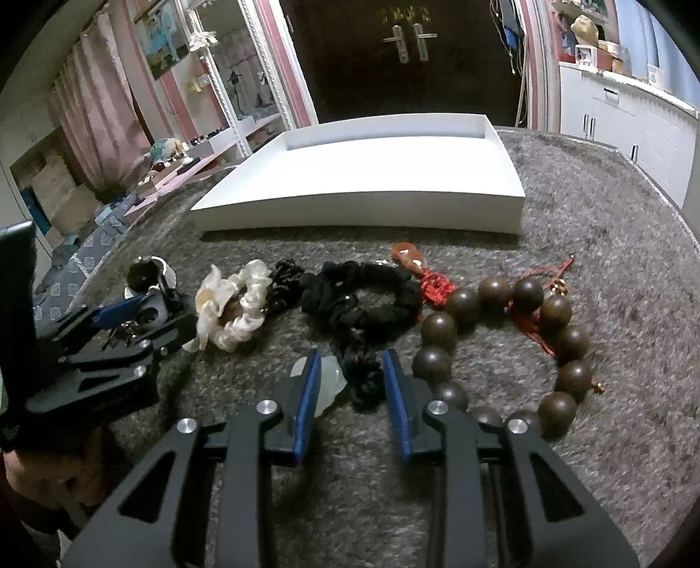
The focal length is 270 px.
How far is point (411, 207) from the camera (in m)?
0.18
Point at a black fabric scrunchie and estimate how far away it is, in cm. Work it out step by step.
Pixel: (329, 298)
Edge pixels: (334, 343), (420, 295)
Size in the image = sqrt((420 - 334)^2 + (343 - 295)^2) = 98 px
Actual size: about 5.3 cm
Depth = focal length * actual size / size in the image = 270 * 5.3 / 98 = 14.6 cm
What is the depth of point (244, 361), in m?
0.15
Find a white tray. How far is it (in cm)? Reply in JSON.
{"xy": [399, 170], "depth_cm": 26.8}
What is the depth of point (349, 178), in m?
0.28
